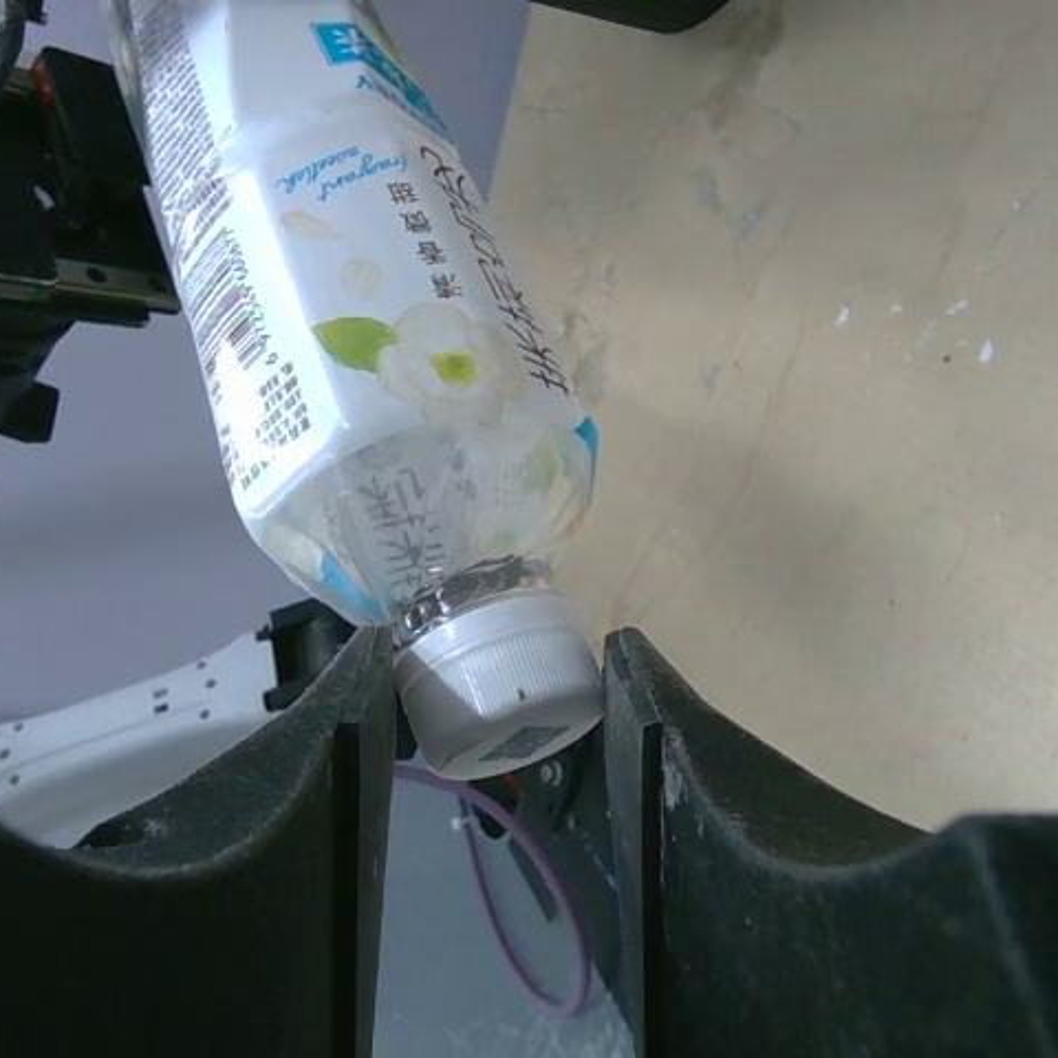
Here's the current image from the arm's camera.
<question>Using the wrist camera's axes, express the position of the bottle at (x=408, y=439) relative to the white cap at (x=499, y=673) as left/right, up/down and forward/back distances.
[A] left: 0.5 inches, down: 1.3 inches, forward: 0.4 inches
[B] left: 0.5 inches, up: 1.3 inches, forward: 0.4 inches</question>
<answer>B</answer>
<question>Is the width of the white cap at (x=499, y=673) over 0.44 inches?
[A] No
[B] Yes</question>
<answer>B</answer>
